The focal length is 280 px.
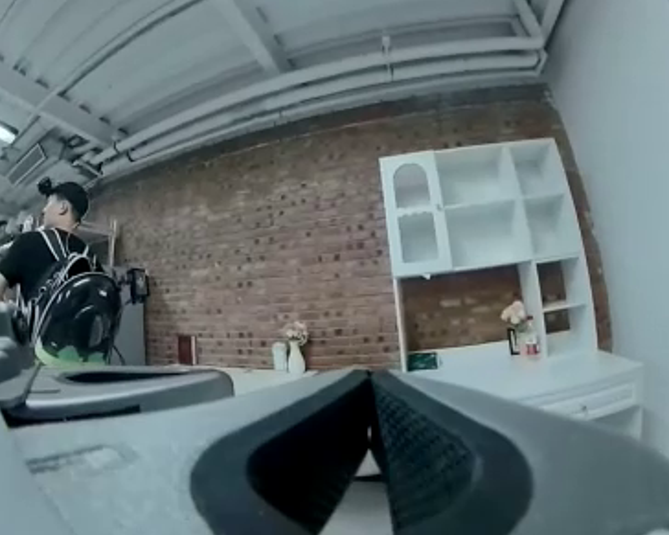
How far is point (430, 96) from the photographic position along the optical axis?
5.637ft

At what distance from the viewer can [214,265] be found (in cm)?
210.5

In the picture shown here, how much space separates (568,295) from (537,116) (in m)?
1.27

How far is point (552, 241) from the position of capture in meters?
1.33

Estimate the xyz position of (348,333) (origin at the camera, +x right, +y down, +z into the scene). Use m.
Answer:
(0.084, 0.424, 1.771)

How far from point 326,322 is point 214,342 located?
0.91 meters

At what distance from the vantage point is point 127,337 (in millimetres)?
2031

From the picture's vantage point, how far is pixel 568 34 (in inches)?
39.02

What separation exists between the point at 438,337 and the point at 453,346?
105 millimetres

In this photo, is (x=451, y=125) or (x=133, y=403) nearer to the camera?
(x=133, y=403)

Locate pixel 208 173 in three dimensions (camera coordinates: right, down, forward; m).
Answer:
(-1.102, -0.776, 2.223)

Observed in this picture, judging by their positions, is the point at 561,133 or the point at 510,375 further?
the point at 561,133

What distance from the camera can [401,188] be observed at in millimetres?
1459

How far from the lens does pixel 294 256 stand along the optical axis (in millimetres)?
1916

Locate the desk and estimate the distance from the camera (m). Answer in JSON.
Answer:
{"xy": [563, 390], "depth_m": 0.818}

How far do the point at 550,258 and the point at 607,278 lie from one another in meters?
0.63

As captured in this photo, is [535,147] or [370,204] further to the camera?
[370,204]

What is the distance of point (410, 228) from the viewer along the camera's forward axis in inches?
55.40
